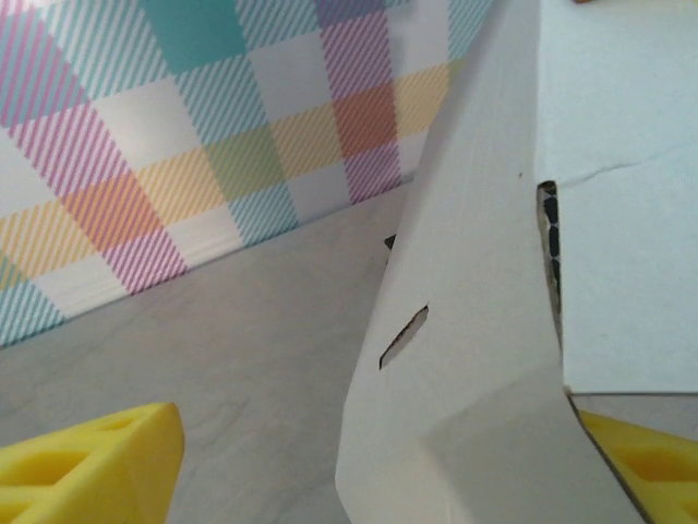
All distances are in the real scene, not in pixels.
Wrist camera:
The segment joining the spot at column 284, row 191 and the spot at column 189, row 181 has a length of 13.0 cm.
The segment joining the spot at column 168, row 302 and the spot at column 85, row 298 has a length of 11.7 cm.
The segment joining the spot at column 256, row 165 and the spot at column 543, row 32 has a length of 49.4 cm.
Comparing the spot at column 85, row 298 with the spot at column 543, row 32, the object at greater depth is the spot at column 85, row 298.
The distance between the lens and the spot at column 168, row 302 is 57.9 cm.
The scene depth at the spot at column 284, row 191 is 61.0 cm.
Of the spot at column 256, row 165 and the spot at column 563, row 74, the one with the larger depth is the spot at column 256, row 165.
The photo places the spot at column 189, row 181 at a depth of 54.5 cm.
